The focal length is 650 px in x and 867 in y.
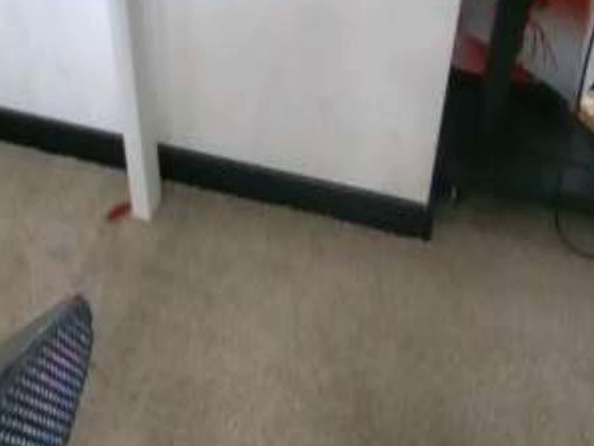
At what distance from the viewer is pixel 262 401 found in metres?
0.80

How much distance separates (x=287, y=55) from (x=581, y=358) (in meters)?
0.52

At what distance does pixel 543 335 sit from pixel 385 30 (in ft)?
1.28

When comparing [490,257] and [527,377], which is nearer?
[527,377]

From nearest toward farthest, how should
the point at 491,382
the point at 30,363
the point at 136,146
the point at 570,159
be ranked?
1. the point at 30,363
2. the point at 491,382
3. the point at 136,146
4. the point at 570,159

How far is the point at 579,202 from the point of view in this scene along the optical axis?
3.254 feet

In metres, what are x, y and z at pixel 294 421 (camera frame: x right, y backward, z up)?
(-0.003, -0.784, -0.182)

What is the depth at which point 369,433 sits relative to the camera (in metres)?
0.78

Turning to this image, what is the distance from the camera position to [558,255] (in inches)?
39.83

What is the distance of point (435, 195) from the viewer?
1.08 meters

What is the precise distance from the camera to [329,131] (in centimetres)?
96.6

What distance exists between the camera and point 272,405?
0.80 meters

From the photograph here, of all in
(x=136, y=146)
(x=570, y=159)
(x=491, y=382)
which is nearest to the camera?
(x=491, y=382)

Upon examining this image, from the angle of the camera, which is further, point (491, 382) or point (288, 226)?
point (288, 226)

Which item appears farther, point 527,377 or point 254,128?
point 254,128

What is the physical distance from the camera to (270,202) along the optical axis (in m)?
1.03

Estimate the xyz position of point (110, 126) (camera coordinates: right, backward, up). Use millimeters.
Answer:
(-300, -1046, 115)

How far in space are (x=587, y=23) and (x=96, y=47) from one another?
0.75 metres

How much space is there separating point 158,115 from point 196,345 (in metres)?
0.31

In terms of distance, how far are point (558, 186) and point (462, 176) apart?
0.15 m

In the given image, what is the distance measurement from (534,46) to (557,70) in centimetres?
4.9

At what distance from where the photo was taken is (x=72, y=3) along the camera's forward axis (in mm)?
955

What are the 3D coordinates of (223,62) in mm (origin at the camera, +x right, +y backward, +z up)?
(-106, -944, 174)
